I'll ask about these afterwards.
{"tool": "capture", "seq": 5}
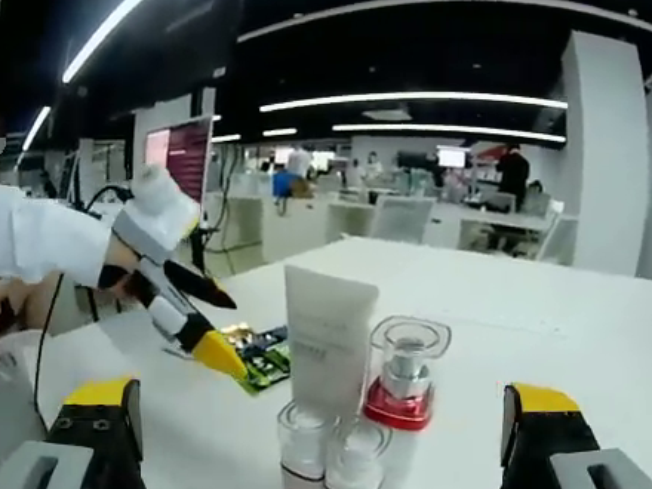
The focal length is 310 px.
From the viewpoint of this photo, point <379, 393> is 5.9 inches away.
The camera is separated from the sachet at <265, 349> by 16.6 inches.
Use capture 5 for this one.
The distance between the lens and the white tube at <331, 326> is 6.5 inches.
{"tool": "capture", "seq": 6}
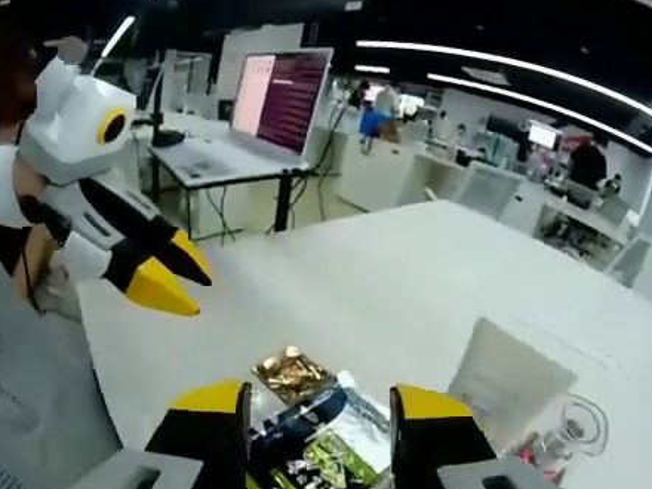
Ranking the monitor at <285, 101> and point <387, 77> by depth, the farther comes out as point <387, 77>.
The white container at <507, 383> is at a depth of 4.8 inches.
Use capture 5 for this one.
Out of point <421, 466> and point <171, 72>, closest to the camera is point <421, 466>.
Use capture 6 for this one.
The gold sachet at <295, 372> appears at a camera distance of 12.5 inches.
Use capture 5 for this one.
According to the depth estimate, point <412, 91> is 167.2 inches from the camera.
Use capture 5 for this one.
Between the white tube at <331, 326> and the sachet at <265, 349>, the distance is 11.4 inches.
